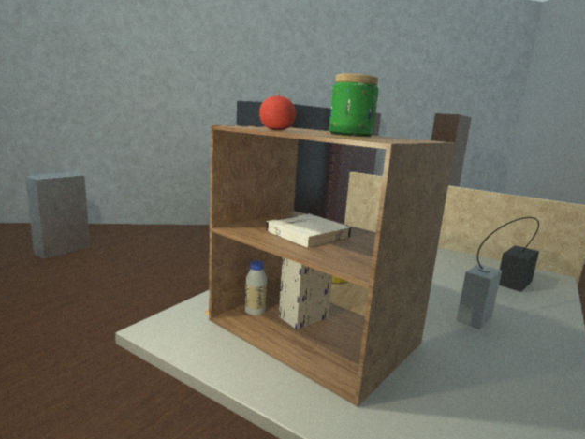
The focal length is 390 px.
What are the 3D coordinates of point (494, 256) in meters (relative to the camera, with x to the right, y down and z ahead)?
(0.753, 0.139, 1.443)

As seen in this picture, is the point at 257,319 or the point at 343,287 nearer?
the point at 257,319

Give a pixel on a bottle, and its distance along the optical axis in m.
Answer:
(255,289), 0.897 m

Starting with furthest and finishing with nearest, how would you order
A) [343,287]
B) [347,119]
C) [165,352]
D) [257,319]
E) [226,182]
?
[343,287], [257,319], [226,182], [165,352], [347,119]

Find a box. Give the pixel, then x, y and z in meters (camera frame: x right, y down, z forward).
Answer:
(308,229), at (0.032, 0.021, 0.787)

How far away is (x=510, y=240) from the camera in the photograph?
1.404 m

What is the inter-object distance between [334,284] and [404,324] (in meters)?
0.400

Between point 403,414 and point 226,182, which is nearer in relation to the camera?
point 403,414

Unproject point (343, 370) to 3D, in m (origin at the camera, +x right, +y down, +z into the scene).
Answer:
(0.096, 0.285, 0.733)

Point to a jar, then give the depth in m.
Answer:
(354, 105), 0.704 m

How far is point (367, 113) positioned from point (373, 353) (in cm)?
42.4

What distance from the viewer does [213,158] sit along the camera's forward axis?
79.5cm

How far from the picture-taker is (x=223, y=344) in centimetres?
80.3

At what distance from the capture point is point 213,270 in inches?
33.92

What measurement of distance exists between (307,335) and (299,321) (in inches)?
1.44

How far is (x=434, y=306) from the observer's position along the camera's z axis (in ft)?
3.398

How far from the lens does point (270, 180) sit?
93.9cm

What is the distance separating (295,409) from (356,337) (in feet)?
0.835

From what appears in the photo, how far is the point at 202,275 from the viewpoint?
9.203 feet

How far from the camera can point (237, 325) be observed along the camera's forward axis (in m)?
0.865
